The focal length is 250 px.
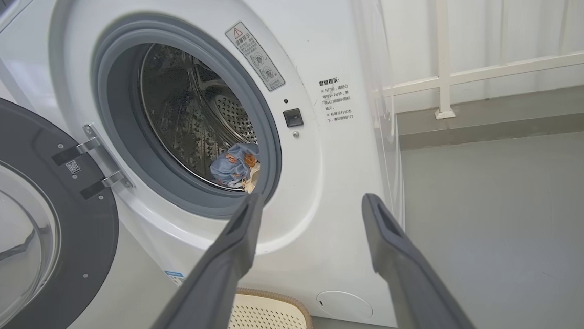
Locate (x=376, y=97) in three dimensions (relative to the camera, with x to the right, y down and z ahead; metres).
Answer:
(0.093, -0.073, 0.269)

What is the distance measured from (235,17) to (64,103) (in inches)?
13.92

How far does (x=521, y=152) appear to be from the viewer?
776 millimetres

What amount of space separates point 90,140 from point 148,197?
0.453ft

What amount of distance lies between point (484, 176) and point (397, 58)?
53.7cm

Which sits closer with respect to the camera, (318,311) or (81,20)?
(81,20)

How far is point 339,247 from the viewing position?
36.5cm

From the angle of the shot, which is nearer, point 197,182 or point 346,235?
point 346,235

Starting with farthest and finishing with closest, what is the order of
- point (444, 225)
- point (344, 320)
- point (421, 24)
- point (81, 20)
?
1. point (421, 24)
2. point (444, 225)
3. point (344, 320)
4. point (81, 20)

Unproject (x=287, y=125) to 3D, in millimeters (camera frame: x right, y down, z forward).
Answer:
(-5, -48, 304)

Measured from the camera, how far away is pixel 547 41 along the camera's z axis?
78.5cm

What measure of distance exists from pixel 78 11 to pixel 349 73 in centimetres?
35.9

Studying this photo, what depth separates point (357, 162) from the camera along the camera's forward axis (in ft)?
0.926

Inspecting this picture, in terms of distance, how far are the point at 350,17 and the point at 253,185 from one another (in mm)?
337

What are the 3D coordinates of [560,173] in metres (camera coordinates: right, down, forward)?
(0.758, 0.026, 0.648)

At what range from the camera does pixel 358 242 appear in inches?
13.65

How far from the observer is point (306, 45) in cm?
23.5

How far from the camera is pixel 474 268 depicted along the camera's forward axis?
0.505 meters

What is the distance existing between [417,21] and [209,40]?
0.899m

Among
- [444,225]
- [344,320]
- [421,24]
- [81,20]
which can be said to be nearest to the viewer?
[81,20]

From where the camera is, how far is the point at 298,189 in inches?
13.98

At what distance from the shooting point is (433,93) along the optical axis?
0.994 m
